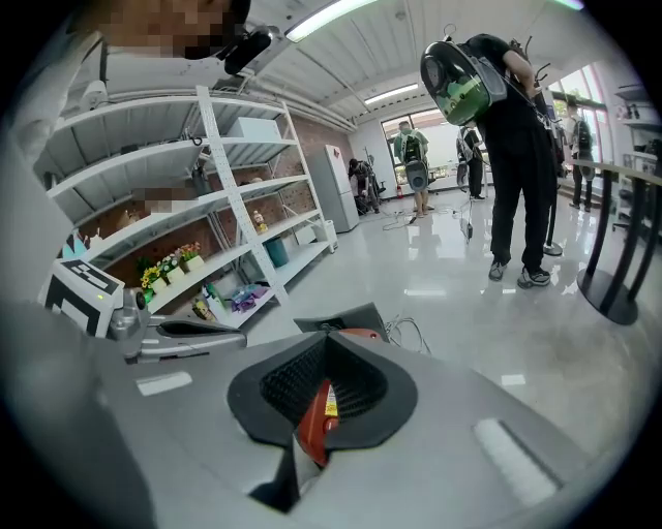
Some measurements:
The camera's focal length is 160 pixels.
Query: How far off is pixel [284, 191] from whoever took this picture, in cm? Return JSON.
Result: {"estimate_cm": 222.6}
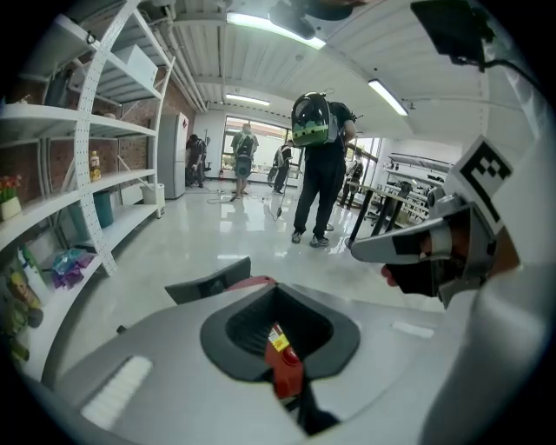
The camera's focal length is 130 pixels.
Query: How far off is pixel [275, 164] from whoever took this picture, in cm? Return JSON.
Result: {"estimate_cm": 346.5}
